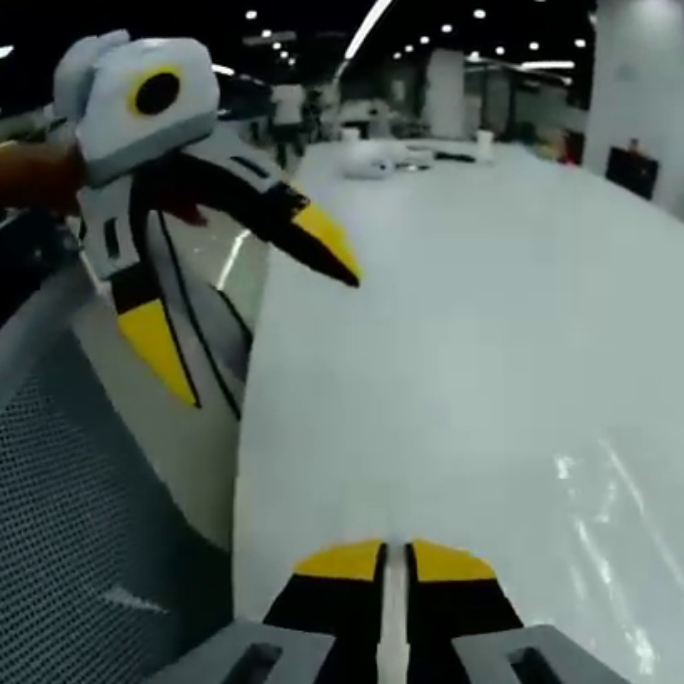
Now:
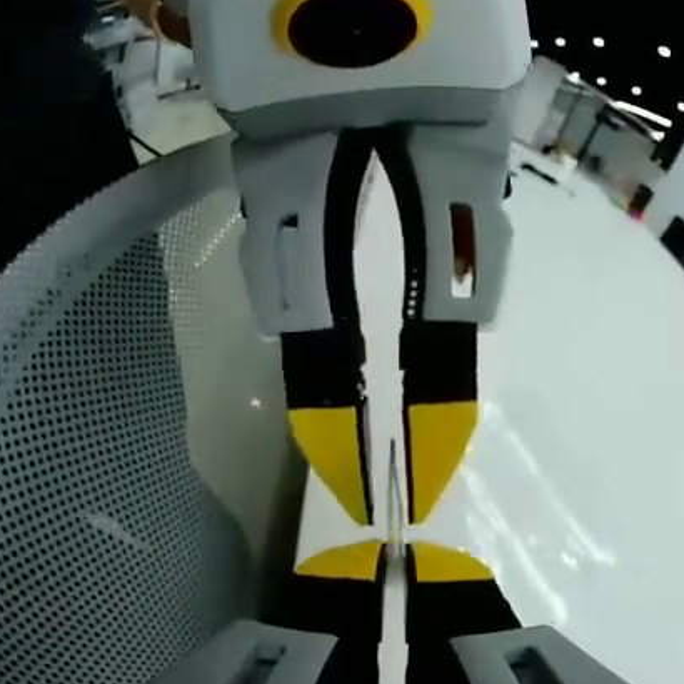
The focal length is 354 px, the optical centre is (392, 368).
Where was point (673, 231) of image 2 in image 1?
[614, 163]
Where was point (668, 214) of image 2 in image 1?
[604, 149]
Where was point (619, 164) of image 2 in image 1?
[547, 122]
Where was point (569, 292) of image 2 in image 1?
[494, 253]
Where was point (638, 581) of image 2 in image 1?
[644, 519]
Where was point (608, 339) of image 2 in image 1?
[546, 281]
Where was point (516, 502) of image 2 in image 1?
[453, 473]
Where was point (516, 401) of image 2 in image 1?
[438, 372]
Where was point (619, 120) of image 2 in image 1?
[532, 81]
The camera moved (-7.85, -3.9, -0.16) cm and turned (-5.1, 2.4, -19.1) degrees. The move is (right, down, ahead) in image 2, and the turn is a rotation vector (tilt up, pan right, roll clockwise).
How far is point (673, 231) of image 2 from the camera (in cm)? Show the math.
In image 1: (614, 163)
Lens distortion: too large to triangulate
Depth: about 179.1 cm
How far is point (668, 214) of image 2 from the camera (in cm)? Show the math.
In image 1: (604, 149)
Lens distortion: too large to triangulate
Depth: about 197.1 cm
